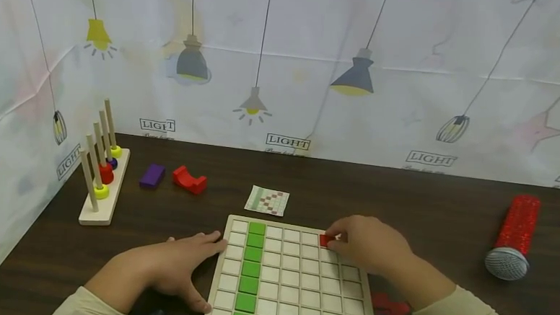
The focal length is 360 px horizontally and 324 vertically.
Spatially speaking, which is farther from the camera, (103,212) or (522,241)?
(522,241)

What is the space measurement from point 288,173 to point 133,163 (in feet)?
1.09

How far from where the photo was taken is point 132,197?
0.63 metres

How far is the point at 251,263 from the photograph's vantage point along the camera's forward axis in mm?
539

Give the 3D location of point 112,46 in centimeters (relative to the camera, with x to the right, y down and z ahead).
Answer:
(-31.8, -23.7, 63.7)

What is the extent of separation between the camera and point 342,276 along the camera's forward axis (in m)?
0.55

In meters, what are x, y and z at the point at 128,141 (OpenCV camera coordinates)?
(-0.345, -0.042, 0.772)

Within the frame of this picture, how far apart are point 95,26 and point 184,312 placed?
567mm

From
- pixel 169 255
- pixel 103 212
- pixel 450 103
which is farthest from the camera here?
pixel 450 103

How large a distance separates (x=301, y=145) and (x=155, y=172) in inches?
12.32

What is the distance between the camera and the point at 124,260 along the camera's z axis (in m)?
0.38

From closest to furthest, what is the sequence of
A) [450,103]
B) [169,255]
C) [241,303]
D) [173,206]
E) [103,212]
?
[169,255], [241,303], [103,212], [173,206], [450,103]

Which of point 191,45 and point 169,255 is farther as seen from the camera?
point 191,45

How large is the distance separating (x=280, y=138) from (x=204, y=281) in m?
0.38

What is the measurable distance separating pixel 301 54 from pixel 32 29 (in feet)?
1.37

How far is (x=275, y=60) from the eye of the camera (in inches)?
25.29

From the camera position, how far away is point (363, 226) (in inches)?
19.53

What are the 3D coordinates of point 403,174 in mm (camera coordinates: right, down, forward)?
(253, 40, 803)

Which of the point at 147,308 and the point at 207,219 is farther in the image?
the point at 207,219

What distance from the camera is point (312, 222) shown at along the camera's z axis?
63.2cm

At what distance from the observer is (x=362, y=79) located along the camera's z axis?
0.66 meters

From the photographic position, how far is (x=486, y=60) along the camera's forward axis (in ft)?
2.08

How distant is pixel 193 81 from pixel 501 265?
0.60 meters
